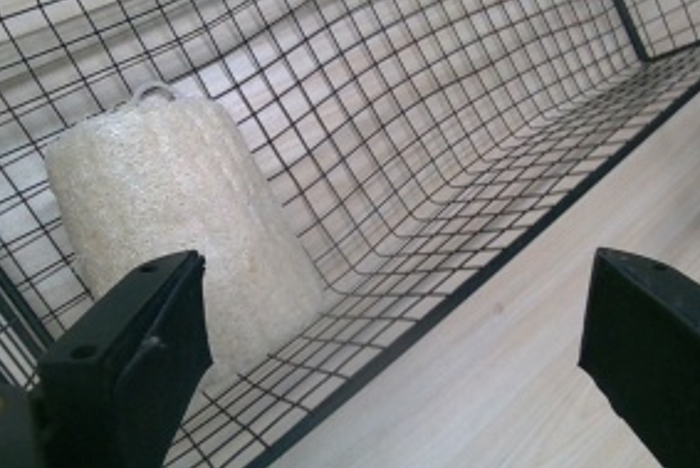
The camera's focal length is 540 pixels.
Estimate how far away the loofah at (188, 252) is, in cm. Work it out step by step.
Actual size: about 7.7 cm
Edge pixels: (109, 114), (254, 367)
Apparent size = sqrt((254 - 109)^2 + (367 - 114)^2) = 292 px
Distance from the camera = focal length * actual size / apparent size = 540 * 7.7 / 292 = 14.2 cm
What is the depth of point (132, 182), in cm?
13.9
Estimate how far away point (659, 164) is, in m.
0.337
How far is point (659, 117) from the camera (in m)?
0.209
